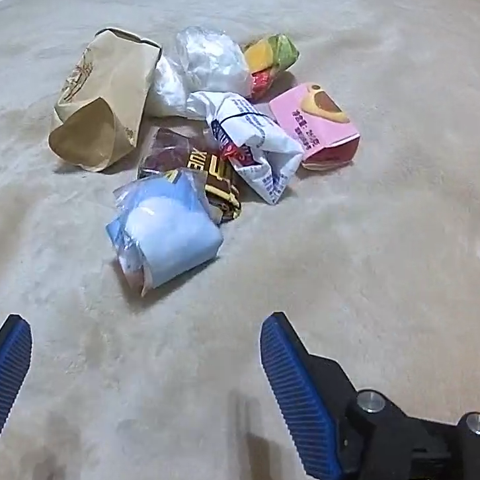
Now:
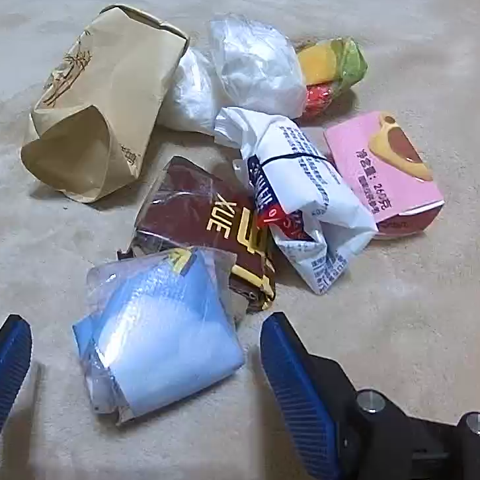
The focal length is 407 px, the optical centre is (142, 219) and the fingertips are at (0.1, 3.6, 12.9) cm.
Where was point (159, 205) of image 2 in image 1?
[153, 156]
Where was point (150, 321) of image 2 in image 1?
[157, 210]
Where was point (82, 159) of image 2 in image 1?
[94, 138]
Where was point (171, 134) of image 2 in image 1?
[155, 120]
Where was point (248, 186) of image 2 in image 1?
[214, 142]
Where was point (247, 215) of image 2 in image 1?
[215, 159]
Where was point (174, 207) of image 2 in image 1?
[164, 156]
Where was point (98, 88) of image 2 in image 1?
[102, 87]
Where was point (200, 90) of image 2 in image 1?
[173, 84]
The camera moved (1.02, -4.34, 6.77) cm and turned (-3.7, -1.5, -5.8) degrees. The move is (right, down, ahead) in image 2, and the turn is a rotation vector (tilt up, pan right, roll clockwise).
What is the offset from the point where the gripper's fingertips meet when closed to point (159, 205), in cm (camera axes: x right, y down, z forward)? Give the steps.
Same point in image 1: (153, 156)
Lens distortion: small
Corrected for the turn = (153, 156) rotated by (3.7, 1.5, 5.8) degrees = (172, 131)
Parallax in y = 131 - 205 = -74 px
Pixels from centre = 131 - 219 = -88 px
Depth = (focal length × move down - pixels from centre × move ahead) / parallax = (407 × (-4.34) - (-88) × 6.77) / (-74) = (-1766.38 - (-595.76)) / (-74) = -1170.62 / (-74) = 15.8 cm
Right of the camera = (x - centre x) × depth / focal length = (159 - 142) × 15.8 / 407 = 0.7 cm
Down from the camera = (y - centre y) × depth / focal length = (205 - 219) × 15.8 / 407 = -0.5 cm
From the fingertips = (right, down, depth) - fingertips = (0.7, -0.5, 15.8) - (0.1, 3.6, 12.9) = (0.6, -4.1, 2.9) cm
Would closing now pinch that exact spot? no
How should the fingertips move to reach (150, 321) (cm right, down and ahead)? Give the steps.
Same point in image 1: (157, 210)
Lens distortion: small
Corrected for the turn = (157, 210) rotated by (3.7, 1.5, 5.8) degrees = (170, 186)
Parallax in y = 186 - 321 = -135 px
Pixels from centre = 186 - 219 = -33 px
Depth = (focal length × move down - pixels from centre × move ahead) / parallax = (407 × (-4.34) - (-33) × 6.77) / (-135) = (-1766.38 - (-223.41)) / (-135) = -1542.97 / (-135) = 11.4 cm
Right of the camera = (x - centre x) × depth / focal length = (150 - 142) × 11.4 / 407 = 0.2 cm
Down from the camera = (y - centre y) × depth / focal length = (321 - 219) × 11.4 / 407 = 2.9 cm
From the fingertips = (right, down, depth) - fingertips = (0.2, 2.9, 11.4) - (0.1, 3.6, 12.9) = (0.1, -0.7, -1.5) cm
Would closing now pinch that exact spot? maybe
